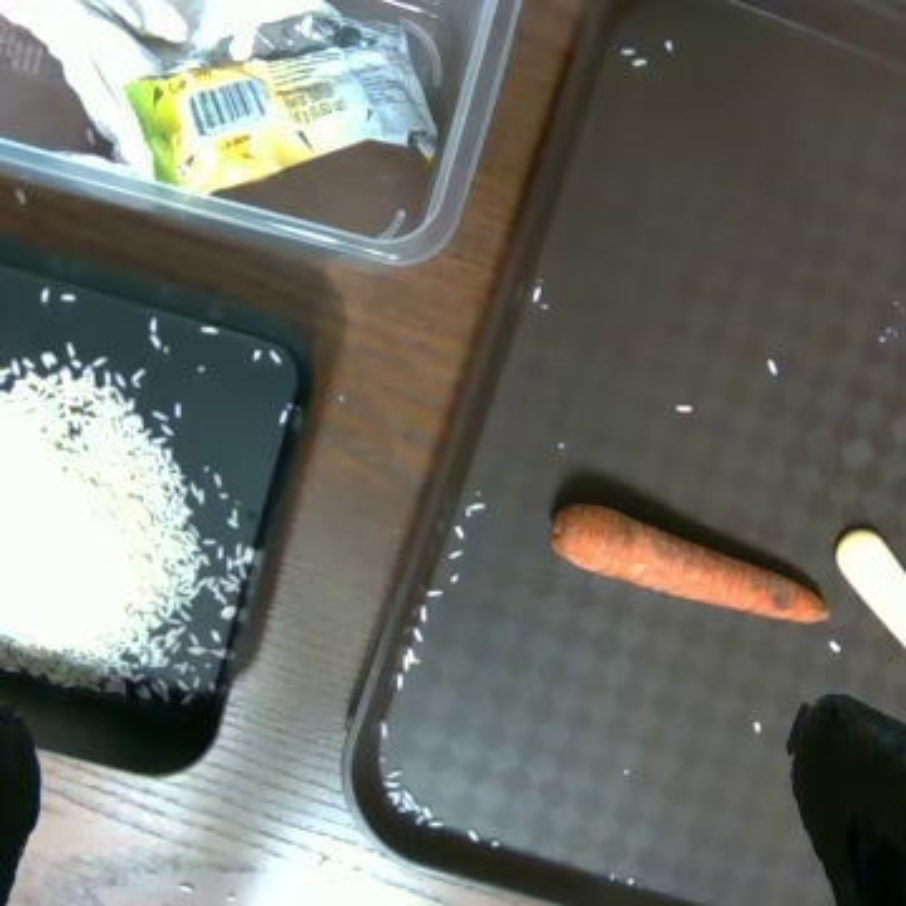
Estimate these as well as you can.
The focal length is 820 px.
**Question:** how far forward must the claw go to be level with the carrot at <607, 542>
Use a full sentence.
**Answer:** Projected onto the approach axis, the distance from the fingertips to the carrot comes to 21.3 cm.

**Question:** What vertical offset, in the gripper frame, lies between the black tray at <864, 215> and the gripper's approach axis? Use a full sentence.
**Answer:** The end-effector-frame vertical offset from the gripper line to the black tray at <864, 215> comes out to 1.0 cm up.

**Question:** how much further forward from the fingertips to the black tray at <864, 215>
Use a full sentence.
**Answer:** The black tray at <864, 215> lies ahead of the gripper tips, along the gripper axis, by 29.3 cm.

**Question:** State whether the carrot appears left or right of the gripper. Use a full sentence.
**Answer:** Horizontally, the carrot is offset from the gripper to the right.

